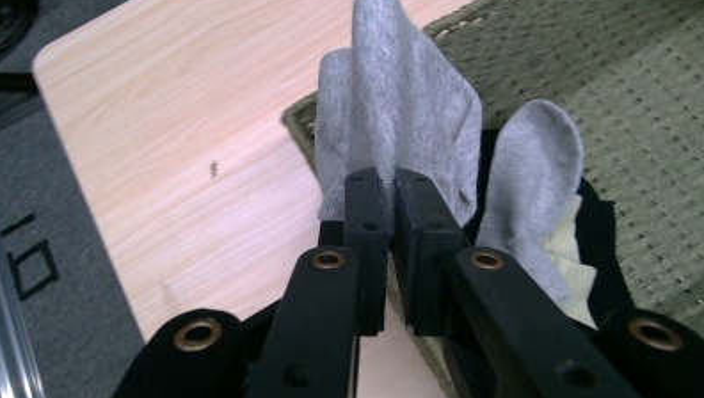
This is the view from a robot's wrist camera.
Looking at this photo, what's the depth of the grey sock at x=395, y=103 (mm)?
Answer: The grey sock at x=395, y=103 appears at a camera distance of 123 millimeters.
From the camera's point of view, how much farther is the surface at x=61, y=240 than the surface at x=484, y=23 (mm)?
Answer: The range offset of the surface at x=61, y=240 beyond the surface at x=484, y=23 is 783 millimeters.
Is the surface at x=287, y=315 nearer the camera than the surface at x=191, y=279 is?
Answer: yes
